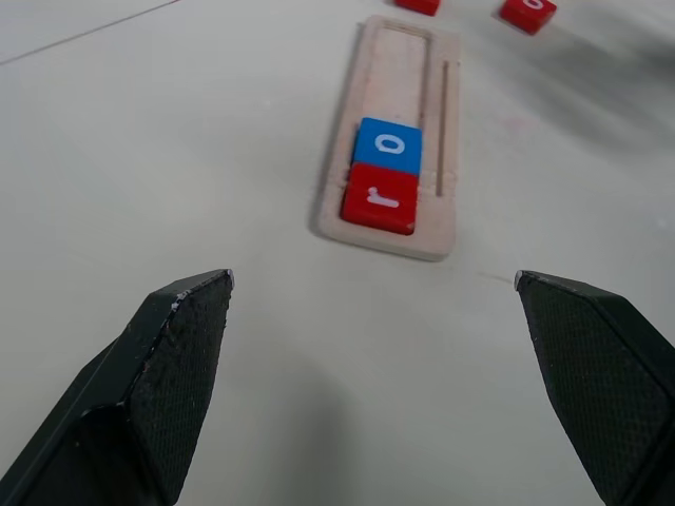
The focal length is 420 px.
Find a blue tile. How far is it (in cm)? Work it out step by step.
Pixel: (387, 144)
Endpoints: (356, 139), (421, 153)
Apparent size = sqrt((421 - 356)^2 + (153 - 139)^2) = 66 px
Physical size ≈ 3.1 cm
Distance = focal length * physical size / apparent size = 420 * 3.1 / 66 = 19.7 cm
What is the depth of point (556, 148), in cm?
21.5
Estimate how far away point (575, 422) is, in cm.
7.7
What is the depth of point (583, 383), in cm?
7.5
